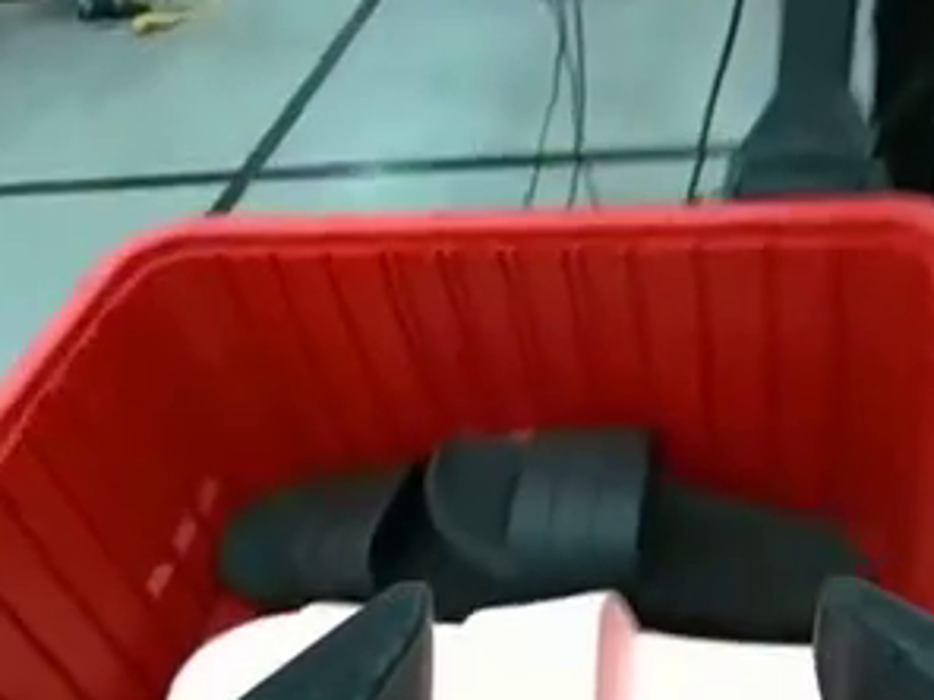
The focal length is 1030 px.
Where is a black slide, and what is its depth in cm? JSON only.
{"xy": [531, 518], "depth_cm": 51.6}
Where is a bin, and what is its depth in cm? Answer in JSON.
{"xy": [269, 351], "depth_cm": 56.4}
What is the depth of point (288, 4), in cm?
360.0
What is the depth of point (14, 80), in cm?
355.4
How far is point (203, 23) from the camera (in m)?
3.62
